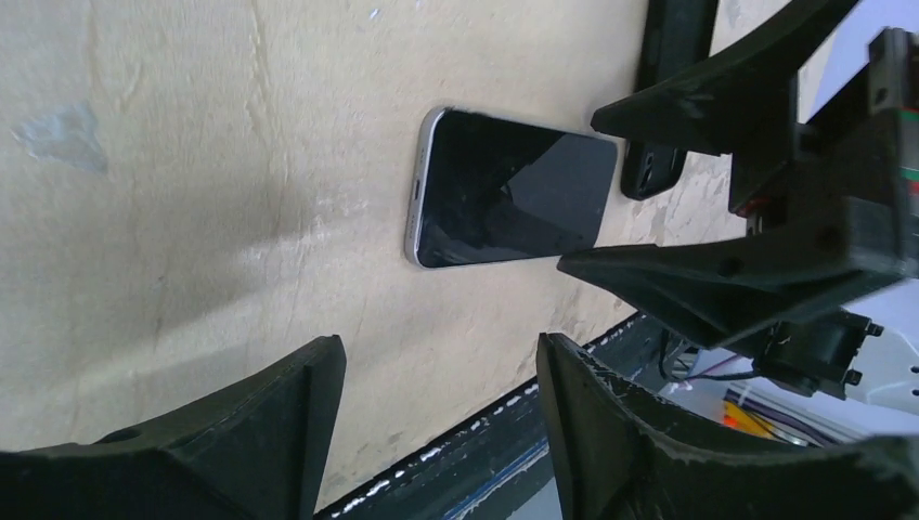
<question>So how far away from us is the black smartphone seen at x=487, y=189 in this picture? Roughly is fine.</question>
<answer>221 mm.</answer>
